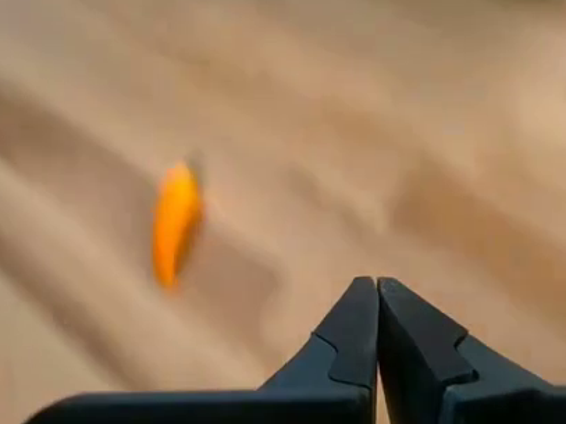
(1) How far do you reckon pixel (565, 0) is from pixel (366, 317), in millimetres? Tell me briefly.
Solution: Pixel (366, 317) lies at a distance from pixel (565, 0) of about 221 millimetres.
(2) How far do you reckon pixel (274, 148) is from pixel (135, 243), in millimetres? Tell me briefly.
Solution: Pixel (135, 243) lies at a distance from pixel (274, 148) of about 85 millimetres.
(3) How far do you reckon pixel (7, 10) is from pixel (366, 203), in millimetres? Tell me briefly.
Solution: Pixel (366, 203) lies at a distance from pixel (7, 10) of about 286 millimetres.
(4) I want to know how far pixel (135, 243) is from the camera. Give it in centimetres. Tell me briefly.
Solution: Along the camera's viewing axis, pixel (135, 243) is 23.8 centimetres out.
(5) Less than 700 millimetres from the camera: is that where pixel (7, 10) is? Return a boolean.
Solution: true
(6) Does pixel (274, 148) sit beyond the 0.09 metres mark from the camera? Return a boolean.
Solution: true
